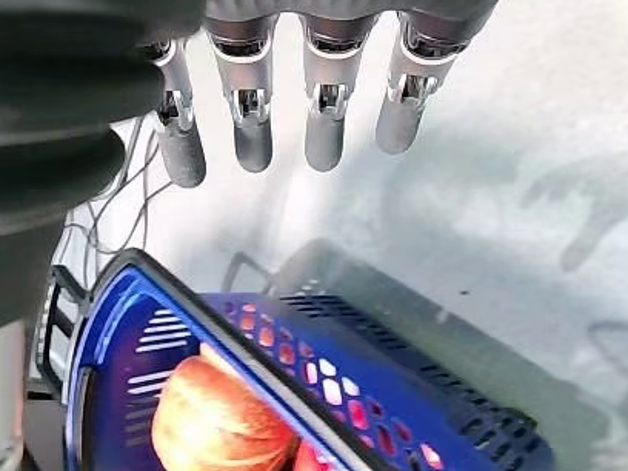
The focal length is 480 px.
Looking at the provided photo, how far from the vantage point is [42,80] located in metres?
0.05

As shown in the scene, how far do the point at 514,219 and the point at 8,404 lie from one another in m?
0.66

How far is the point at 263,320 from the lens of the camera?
0.43 meters

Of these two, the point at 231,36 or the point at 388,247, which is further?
the point at 388,247

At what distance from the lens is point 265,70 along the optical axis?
151mm

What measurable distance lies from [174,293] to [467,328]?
0.43m

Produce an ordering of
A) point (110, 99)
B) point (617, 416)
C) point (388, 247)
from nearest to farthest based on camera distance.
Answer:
point (110, 99) → point (617, 416) → point (388, 247)

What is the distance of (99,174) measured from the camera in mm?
66

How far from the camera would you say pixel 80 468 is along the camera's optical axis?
1.681 feet

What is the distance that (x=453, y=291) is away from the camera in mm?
693

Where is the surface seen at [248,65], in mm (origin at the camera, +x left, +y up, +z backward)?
(19, 48, -144)

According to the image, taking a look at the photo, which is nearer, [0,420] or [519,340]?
[0,420]

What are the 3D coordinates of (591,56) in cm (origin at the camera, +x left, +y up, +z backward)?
(-32.7, 20.9, -61.8)

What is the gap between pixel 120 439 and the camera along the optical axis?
21.38 inches

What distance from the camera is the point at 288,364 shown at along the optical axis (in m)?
0.38

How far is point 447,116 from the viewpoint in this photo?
71.7 centimetres

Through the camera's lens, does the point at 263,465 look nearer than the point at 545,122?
Yes

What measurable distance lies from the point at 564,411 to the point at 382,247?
33.0 centimetres

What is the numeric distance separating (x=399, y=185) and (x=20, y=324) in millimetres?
716

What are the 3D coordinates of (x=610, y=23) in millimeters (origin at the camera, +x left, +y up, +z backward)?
(-342, 242, -610)

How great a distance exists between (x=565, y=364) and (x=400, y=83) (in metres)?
0.56

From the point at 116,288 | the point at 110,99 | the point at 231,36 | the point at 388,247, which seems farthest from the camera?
the point at 388,247

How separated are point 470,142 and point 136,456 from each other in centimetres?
59.6
